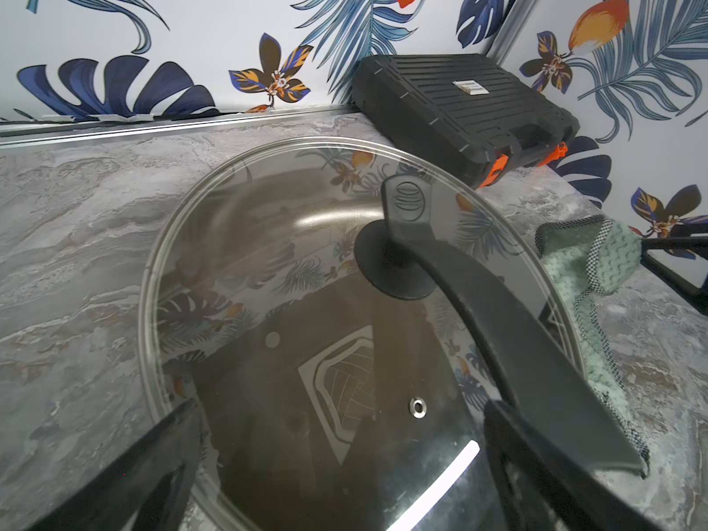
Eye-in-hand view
How far are the point at <52, 62> and the point at <414, 225> from each other (metres)?
Answer:
0.430 m
Distance of the point at <608, 298> from the lens (metres)?
Answer:
0.420 m
For this photo, is the point at <260, 63> or the point at <695, 278> closer to the camera?
Answer:
the point at <260, 63>
Say the depth of the point at <414, 225>. I need it in metres.
Answer:
0.176 m
Tell me the distance between the camera and the point at <52, 62>. I need it in metres.
Answer:
0.304 m
closer one? the point at <199, 81> / the point at <545, 288>
Answer:
the point at <545, 288>
If I drew a straight line from the point at <545, 288> to the point at <260, 63>, how long would it be (metres)?
Answer:
0.448 m
If you stretched a string from the point at <608, 298> straight to the point at <199, 81>, how long would it be (metres)?
Answer:
0.630 m
